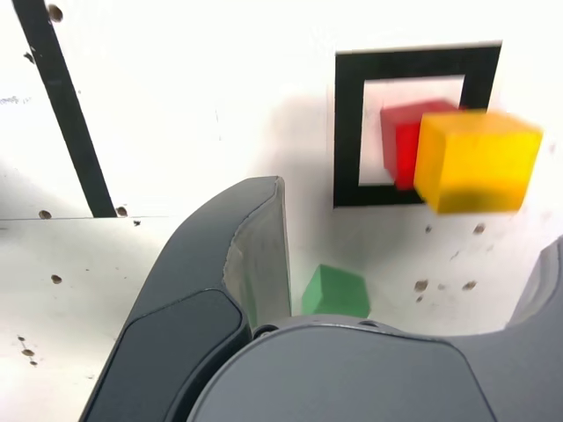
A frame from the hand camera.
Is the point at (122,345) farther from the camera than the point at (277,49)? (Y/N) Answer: N.
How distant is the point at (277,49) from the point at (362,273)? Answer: 184 mm.
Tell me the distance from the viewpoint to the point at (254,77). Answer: 217 mm.
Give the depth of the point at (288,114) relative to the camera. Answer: 227 mm.
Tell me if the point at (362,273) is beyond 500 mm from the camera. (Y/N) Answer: N.
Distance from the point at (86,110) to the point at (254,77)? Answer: 118 mm.
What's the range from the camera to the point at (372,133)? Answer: 230 mm.
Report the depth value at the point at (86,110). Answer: 232 mm.
